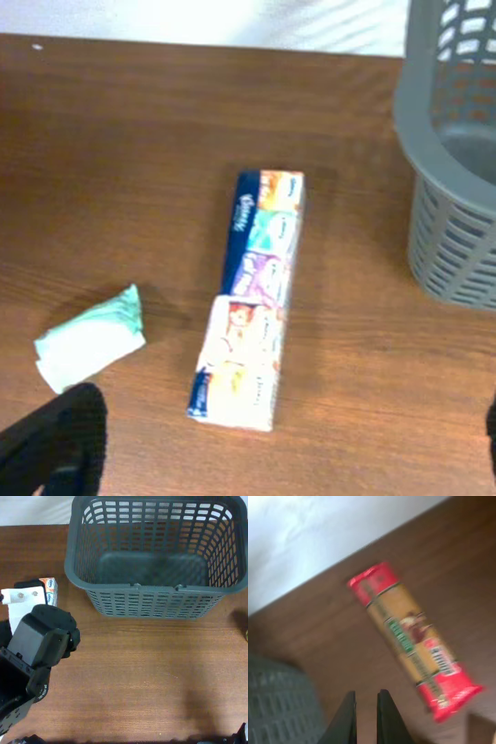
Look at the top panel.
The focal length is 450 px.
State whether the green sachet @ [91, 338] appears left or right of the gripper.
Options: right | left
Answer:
left
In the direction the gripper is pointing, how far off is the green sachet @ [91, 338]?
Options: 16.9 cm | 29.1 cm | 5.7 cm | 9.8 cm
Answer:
29.1 cm
